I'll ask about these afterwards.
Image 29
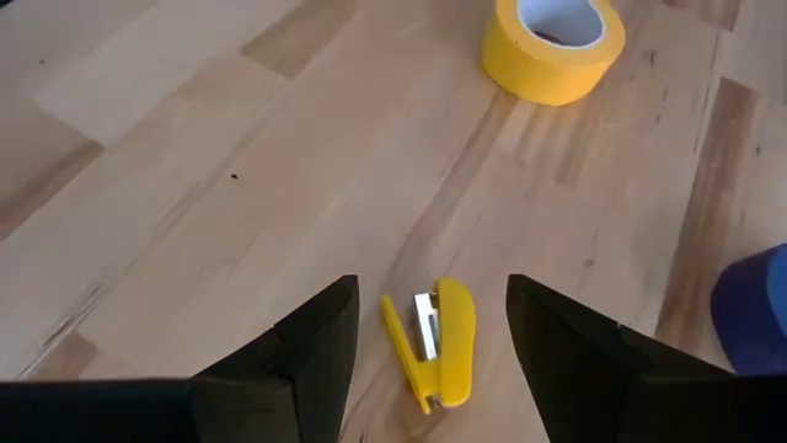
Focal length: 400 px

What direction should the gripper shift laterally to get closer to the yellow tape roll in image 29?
right
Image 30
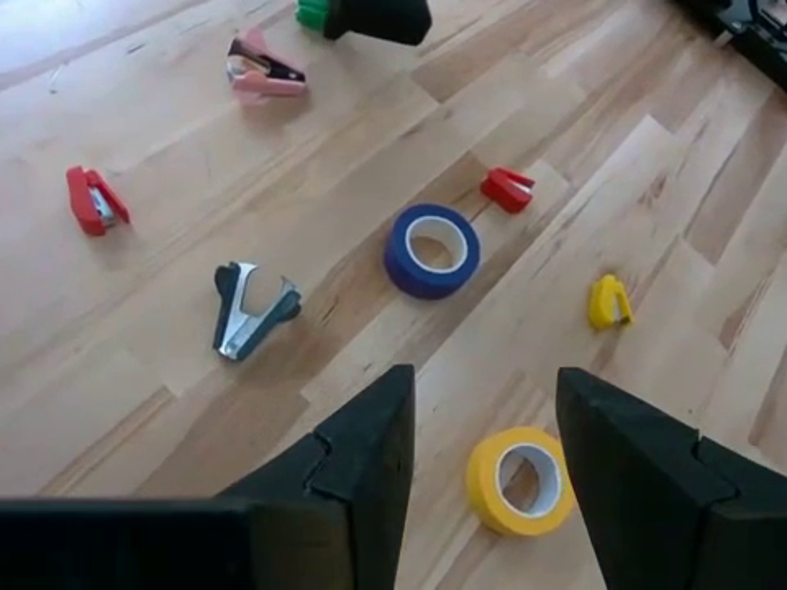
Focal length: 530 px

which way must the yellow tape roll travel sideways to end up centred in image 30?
left
